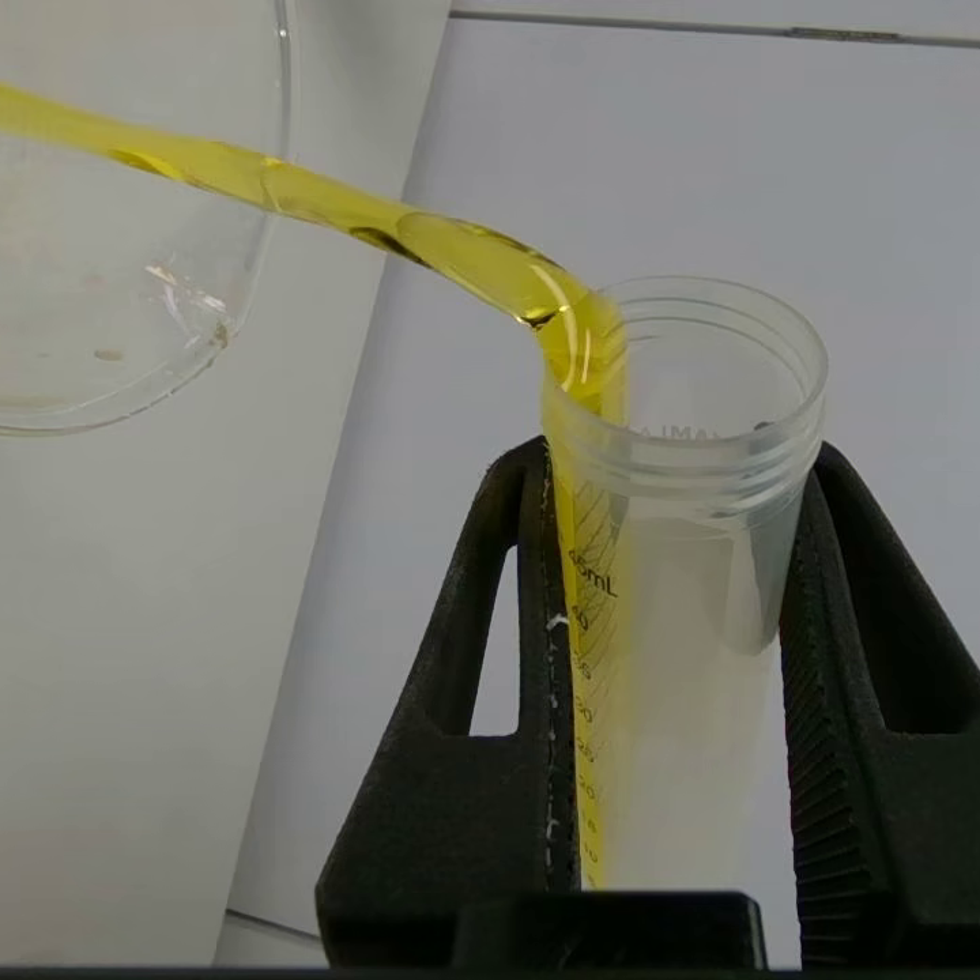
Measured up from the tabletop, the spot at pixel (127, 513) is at 0 millimeters.
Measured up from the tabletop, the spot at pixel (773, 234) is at 159 millimeters.
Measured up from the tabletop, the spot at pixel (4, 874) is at 0 millimeters.
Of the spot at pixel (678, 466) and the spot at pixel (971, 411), the spot at pixel (678, 466) is lower.
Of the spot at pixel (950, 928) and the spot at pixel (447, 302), the spot at pixel (447, 302) is lower.
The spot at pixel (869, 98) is 188 millimeters above the tabletop.
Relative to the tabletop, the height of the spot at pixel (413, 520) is 34 millimeters.
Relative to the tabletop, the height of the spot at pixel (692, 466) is 163 millimeters.
